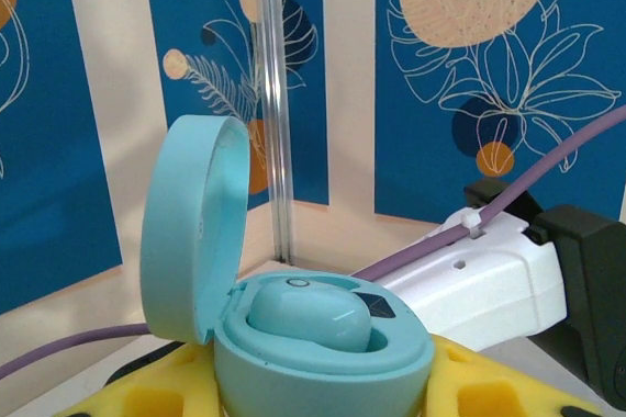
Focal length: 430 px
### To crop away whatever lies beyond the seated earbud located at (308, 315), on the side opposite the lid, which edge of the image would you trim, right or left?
Right.

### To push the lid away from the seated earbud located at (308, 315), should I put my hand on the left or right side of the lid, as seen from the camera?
Right.

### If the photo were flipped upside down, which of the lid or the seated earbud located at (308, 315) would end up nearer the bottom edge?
The lid.

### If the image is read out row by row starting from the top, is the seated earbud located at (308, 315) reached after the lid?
Yes.

